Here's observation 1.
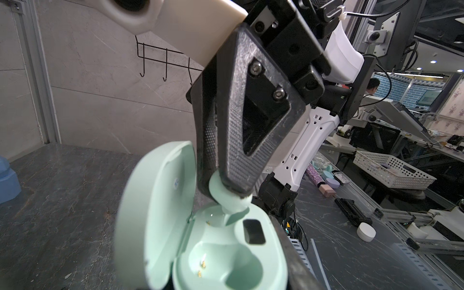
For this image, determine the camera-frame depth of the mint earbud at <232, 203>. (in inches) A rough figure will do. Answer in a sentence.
The depth is 3 inches.
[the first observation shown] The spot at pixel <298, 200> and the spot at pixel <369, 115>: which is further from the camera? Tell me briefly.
The spot at pixel <369, 115>, I'd say.
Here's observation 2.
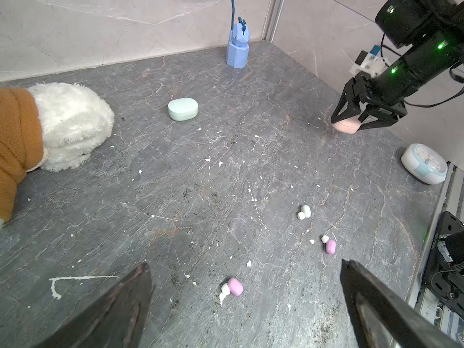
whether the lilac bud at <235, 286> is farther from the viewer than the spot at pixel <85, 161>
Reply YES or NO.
NO
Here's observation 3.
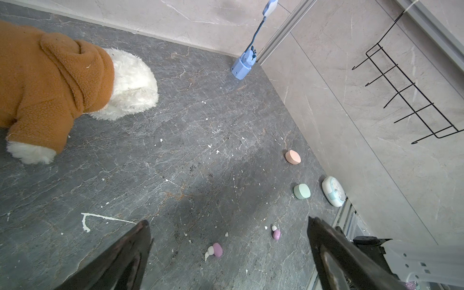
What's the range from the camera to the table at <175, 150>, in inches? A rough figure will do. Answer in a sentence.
It's about 13 inches away.
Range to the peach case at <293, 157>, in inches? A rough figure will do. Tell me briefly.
22 inches or so.
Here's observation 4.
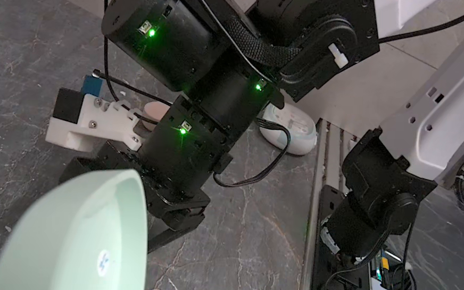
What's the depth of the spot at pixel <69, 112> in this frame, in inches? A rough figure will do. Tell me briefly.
About 11 inches from the camera.
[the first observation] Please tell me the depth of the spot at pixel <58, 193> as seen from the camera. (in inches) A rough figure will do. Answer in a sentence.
It's roughly 16 inches from the lens.
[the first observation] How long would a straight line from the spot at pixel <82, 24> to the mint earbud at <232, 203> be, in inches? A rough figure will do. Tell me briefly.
29 inches
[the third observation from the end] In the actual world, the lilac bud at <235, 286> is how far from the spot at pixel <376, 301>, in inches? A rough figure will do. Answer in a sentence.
My estimate is 8 inches.
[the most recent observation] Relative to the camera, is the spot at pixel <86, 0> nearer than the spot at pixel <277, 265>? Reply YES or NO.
NO
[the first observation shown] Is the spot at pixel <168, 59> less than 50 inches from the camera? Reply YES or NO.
YES
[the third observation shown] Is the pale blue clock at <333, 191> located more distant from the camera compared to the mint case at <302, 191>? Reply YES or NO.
YES
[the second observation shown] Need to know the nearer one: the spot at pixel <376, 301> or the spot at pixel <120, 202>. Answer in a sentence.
That would be the spot at pixel <376, 301>.
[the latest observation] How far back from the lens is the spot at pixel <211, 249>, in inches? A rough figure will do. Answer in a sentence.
That's 15 inches.
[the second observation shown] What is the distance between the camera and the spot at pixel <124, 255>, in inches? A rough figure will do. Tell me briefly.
11 inches or so.
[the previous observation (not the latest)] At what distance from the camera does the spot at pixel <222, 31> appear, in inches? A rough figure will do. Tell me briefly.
Looks like 24 inches.
